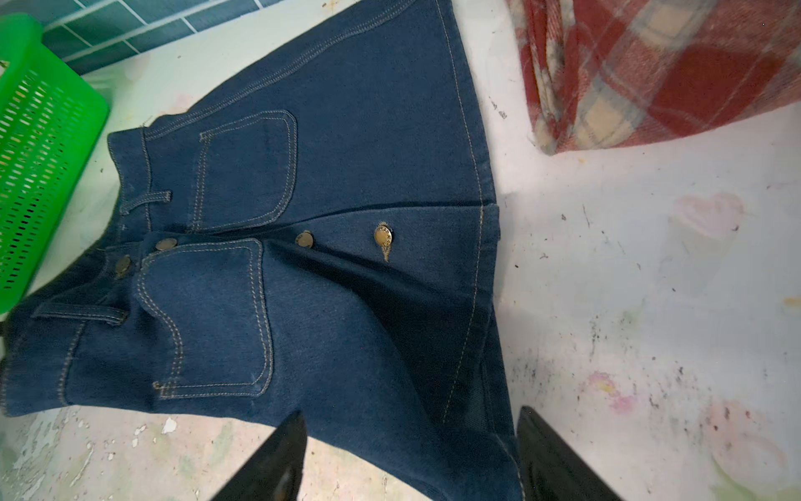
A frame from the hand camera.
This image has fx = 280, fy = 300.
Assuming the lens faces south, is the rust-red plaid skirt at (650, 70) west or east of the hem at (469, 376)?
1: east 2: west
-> 2
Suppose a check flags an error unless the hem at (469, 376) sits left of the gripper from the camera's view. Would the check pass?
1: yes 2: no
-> 2
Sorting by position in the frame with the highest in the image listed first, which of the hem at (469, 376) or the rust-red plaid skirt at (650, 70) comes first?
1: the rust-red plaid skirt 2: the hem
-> 1
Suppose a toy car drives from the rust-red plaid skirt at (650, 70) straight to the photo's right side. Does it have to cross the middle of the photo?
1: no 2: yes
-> 1
